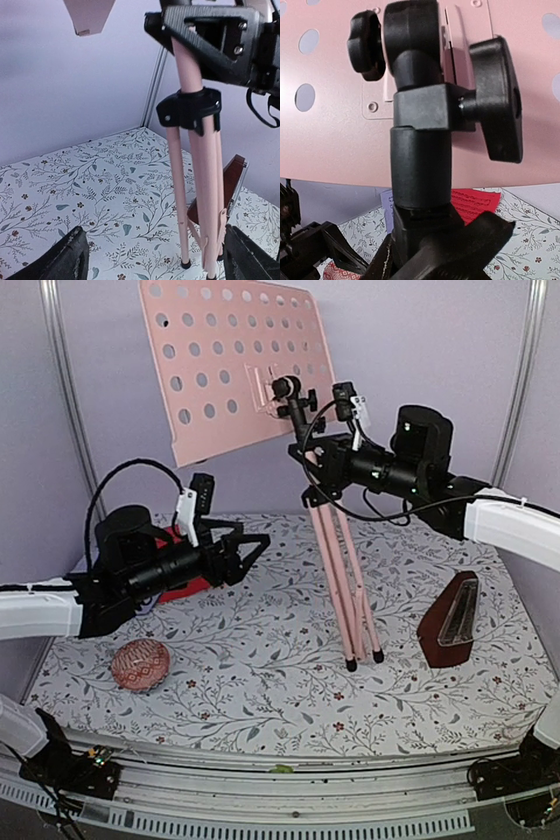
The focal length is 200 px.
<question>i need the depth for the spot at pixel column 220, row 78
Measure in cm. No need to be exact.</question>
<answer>It's about 14 cm away.</answer>
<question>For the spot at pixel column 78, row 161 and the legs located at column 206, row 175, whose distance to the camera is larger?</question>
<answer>I'd go with the spot at pixel column 78, row 161.</answer>
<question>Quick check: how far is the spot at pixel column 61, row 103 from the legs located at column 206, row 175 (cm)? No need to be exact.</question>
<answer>I'd say 52 cm.</answer>
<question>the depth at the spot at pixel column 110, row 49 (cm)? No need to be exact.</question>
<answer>Roughly 60 cm.</answer>
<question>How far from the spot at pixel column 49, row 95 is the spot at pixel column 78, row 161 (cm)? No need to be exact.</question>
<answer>approx 21 cm</answer>
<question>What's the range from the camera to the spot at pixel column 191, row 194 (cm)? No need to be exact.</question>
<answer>Depth: 56 cm.</answer>
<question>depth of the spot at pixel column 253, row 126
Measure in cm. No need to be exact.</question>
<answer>It's 63 cm away.</answer>
